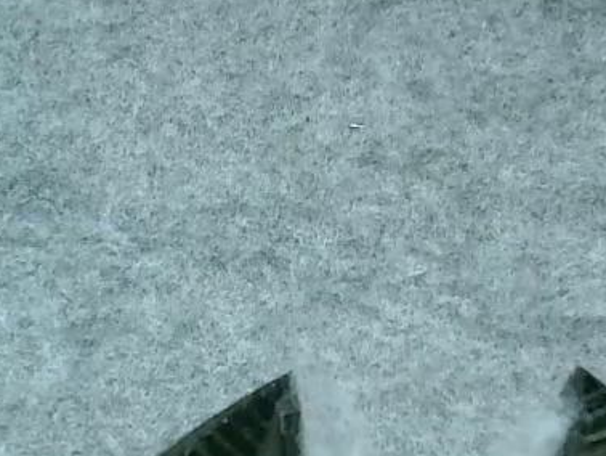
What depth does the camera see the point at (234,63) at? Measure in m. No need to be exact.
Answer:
Depth: 0.20 m.
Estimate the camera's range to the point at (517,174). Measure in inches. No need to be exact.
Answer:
I'd say 7 in.
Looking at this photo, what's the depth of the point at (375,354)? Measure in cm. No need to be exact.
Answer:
Somewhere near 17 cm.
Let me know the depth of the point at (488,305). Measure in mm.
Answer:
It's roughly 171 mm from the lens.
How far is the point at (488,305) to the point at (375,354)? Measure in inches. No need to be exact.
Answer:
~1 in
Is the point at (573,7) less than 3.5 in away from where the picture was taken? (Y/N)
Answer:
N
